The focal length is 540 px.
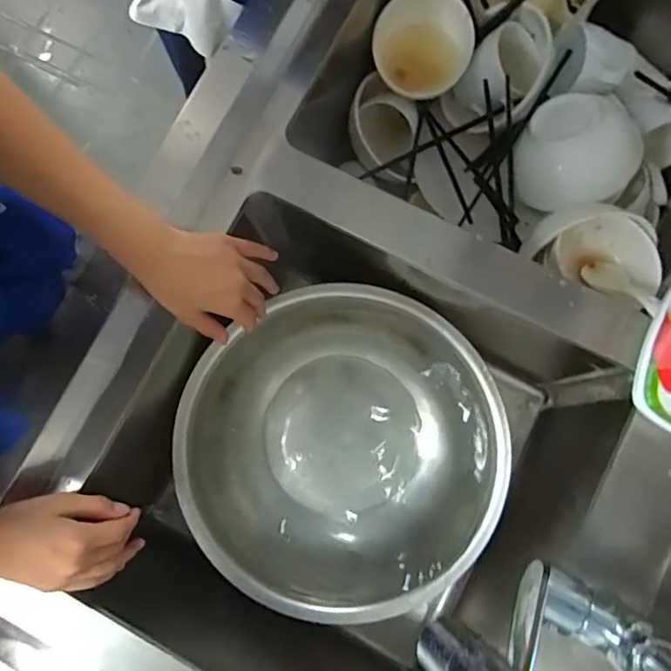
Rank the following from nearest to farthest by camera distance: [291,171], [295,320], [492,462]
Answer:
[291,171], [492,462], [295,320]

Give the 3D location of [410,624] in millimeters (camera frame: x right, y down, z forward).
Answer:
(98, 379, 705)

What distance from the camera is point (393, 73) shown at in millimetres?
667

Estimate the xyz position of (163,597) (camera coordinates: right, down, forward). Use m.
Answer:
(-0.166, 0.253, 0.519)

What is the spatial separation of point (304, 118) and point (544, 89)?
0.30 meters

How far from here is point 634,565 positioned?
462 millimetres

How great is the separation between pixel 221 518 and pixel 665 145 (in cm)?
72.4

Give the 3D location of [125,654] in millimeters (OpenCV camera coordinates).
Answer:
(-179, 272, 459)

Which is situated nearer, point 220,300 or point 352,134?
point 220,300

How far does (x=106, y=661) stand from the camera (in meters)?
0.46

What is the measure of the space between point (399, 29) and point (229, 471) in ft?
1.86

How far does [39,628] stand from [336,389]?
39.1 cm

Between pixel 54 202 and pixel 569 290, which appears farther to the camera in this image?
pixel 569 290

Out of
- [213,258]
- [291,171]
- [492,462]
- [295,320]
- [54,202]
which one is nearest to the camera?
[54,202]

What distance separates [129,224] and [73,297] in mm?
128

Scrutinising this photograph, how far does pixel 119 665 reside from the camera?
1.506ft

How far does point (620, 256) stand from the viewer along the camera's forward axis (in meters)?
0.59

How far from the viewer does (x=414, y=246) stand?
49.2 centimetres

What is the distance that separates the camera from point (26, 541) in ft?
1.37

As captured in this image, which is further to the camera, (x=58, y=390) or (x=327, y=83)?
(x=327, y=83)

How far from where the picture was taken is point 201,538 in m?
0.60

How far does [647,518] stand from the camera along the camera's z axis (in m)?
0.47

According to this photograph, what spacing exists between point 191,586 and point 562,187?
1.972 feet
